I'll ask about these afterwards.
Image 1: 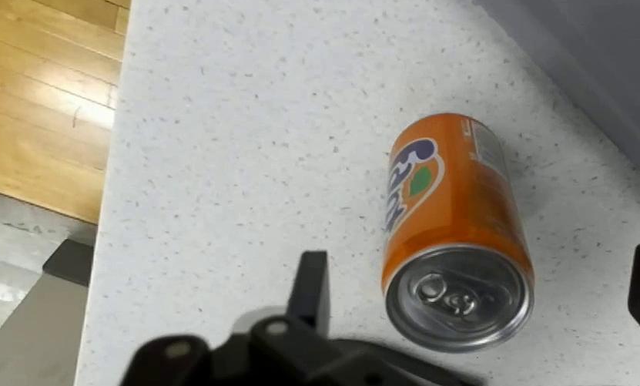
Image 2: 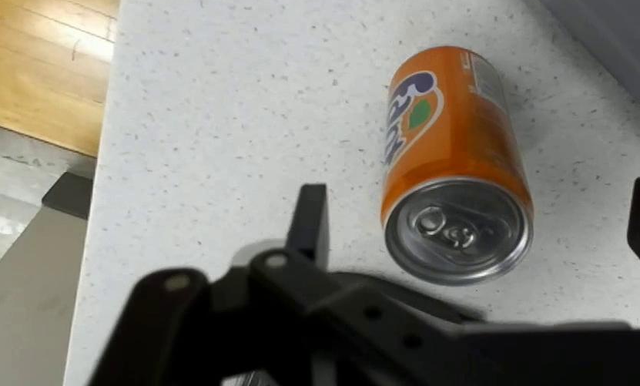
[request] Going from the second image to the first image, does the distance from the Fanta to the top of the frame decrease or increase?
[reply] increase
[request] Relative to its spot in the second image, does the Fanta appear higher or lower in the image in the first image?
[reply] lower
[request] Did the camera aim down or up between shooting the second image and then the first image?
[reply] up
